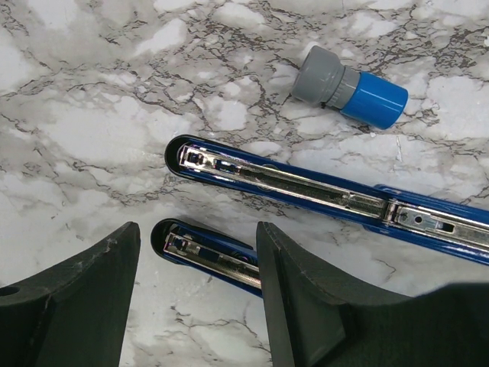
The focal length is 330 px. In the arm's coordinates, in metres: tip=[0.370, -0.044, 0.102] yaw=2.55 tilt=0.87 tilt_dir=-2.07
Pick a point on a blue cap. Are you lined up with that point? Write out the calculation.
Blue cap: pixel (375, 105)
Where the gripper would land if lowered straight down: (217, 212)
Error right in the picture: about 0.098 m
Error up in the picture: about 0.067 m
Picture right, in the arm's axes = (cos(yaw), sin(yaw)) = (cos(2.55), sin(2.55)) = (-0.830, 0.558)
Picture up, in the arm's axes = (-sin(yaw), cos(yaw)) = (-0.558, -0.830)
Move = error right * picture right + error up * picture up = 0.098 * (-0.830, 0.558) + 0.067 * (-0.558, -0.830) = (-0.119, -0.001) m
New position = tip + move = (0.370, -0.044) + (-0.119, -0.001) = (0.251, -0.045) m
Distance to move = sqrt((-0.119)^2 + (-0.001)^2) = 0.119 m
Lined up (within 0.02 m)? 0.119 >= 0.02, so no
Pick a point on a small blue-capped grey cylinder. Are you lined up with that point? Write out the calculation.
Small blue-capped grey cylinder: pixel (330, 84)
Where the gripper would land if lowered straight down: (217, 212)
Error right in the picture: about 0.072 m
Error up in the picture: about 0.078 m
Picture right, in the arm's axes = (cos(yaw), sin(yaw)) = (cos(2.55), sin(2.55)) = (-0.830, 0.558)
Picture up, in the arm's axes = (-sin(yaw), cos(yaw)) = (-0.558, -0.830)
Move = error right * picture right + error up * picture up = 0.072 * (-0.830, 0.558) + 0.078 * (-0.558, -0.830) = (-0.103, -0.025) m
New position = tip + move = (0.370, -0.044) + (-0.103, -0.025) = (0.267, -0.069) m
Distance to move = sqrt((-0.103)^2 + (-0.025)^2) = 0.106 m
Lined up (within 0.02 m)? 0.106 >= 0.02, so no
